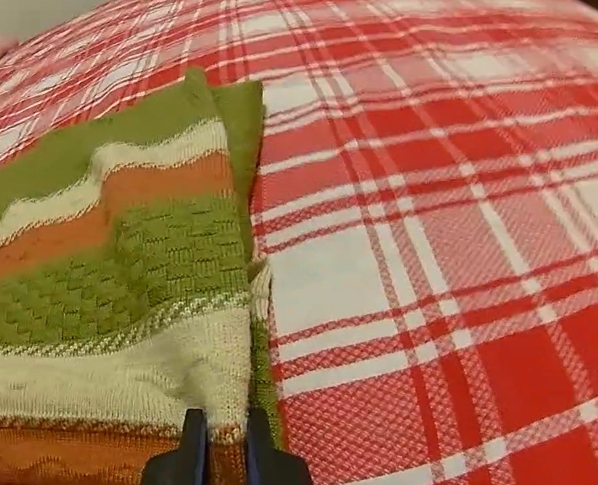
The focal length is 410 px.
Find the distance between the spot at column 130, row 280 and the camera.
Answer: Looks like 14.9 cm.
Which has more distance from the camera: the bed @ column 515, row 229 or the spot at column 141, row 424?
Answer: Farther: the bed @ column 515, row 229
Which is further into the scene, the spot at column 170, row 41 or the small knitted sweater @ column 60, row 310?
Answer: The spot at column 170, row 41 is deeper.
From the camera's viewpoint, is the spot at column 323, row 153 closer in than the spot at column 284, row 264? True or false?
Answer: False
Now find how far the small knitted sweater @ column 60, row 310 is from the bed @ column 515, row 229.
Answer: 20.1 cm
Depth of the spot at column 525, row 392 from the viewer?
Answer: That's 11.3 cm.
How far is the spot at column 525, row 392 away from the spot at column 170, row 41?
Answer: ~47.0 cm
What's the camera depth reading for the spot at column 242, row 246?
Answer: Roughly 14.7 cm from the viewpoint.
